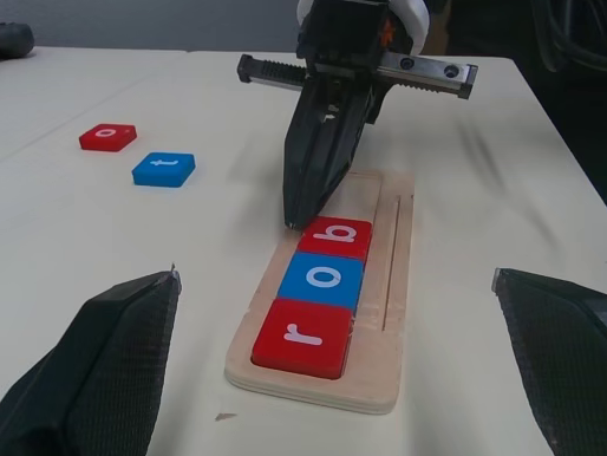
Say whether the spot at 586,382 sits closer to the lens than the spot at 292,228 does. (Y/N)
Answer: Y.
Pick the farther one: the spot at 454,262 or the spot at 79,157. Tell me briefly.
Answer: Looks like the spot at 79,157.
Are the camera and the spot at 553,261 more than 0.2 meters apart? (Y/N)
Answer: Y.
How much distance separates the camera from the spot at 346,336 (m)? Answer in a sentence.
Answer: It's roughly 0.178 meters from the lens.
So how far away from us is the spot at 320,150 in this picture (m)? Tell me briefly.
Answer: About 0.231 meters from the camera.
